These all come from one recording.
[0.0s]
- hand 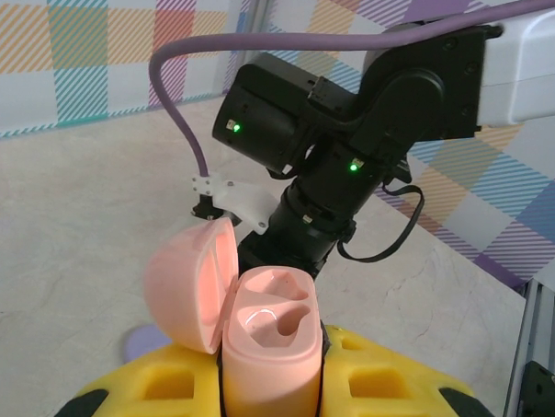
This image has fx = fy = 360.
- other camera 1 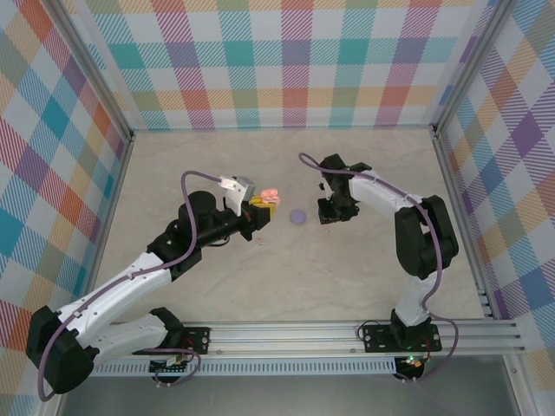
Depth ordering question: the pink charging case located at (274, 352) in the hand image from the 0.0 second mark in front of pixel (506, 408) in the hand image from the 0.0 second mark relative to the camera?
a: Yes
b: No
a
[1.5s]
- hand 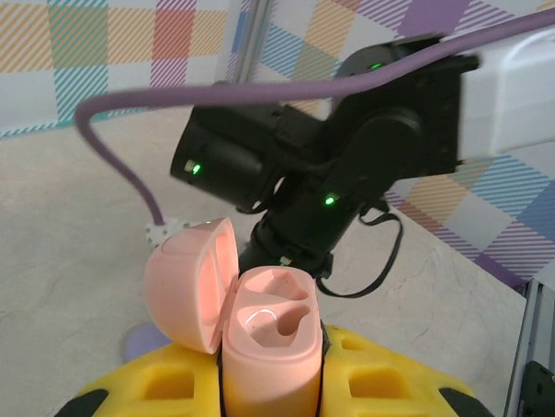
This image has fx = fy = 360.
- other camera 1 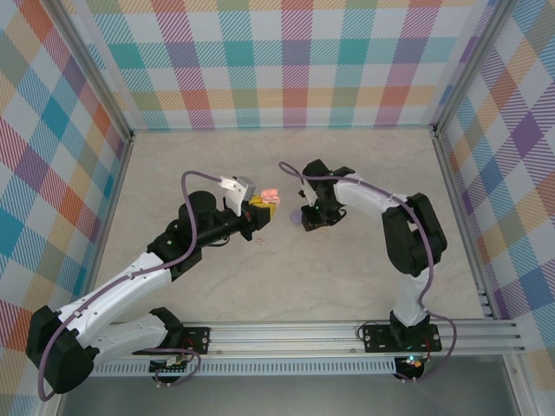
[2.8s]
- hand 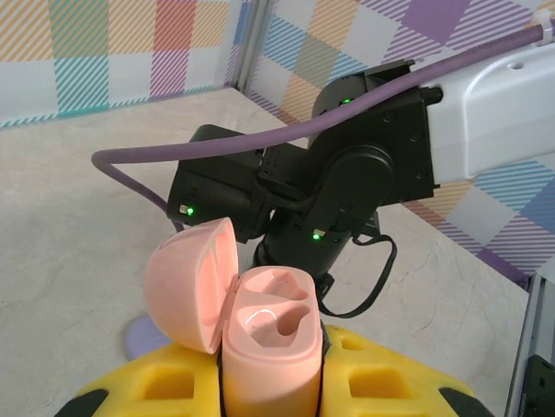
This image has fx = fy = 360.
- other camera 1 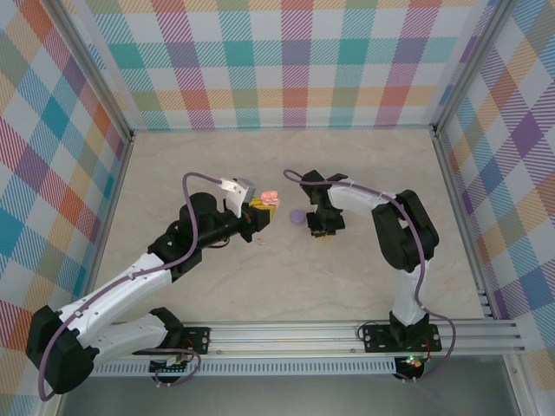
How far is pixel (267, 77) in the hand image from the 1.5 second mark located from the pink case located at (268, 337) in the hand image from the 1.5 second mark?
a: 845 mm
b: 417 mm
a
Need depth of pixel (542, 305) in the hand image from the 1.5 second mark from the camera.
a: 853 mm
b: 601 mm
b
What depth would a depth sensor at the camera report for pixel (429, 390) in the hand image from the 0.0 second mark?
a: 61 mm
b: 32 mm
a
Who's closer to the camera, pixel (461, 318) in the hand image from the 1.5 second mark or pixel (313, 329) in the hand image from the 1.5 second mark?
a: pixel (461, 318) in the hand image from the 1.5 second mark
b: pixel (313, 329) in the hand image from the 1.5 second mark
b
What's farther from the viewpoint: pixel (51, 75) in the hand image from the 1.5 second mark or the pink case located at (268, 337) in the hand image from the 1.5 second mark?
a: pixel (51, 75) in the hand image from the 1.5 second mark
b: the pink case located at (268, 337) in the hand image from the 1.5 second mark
a
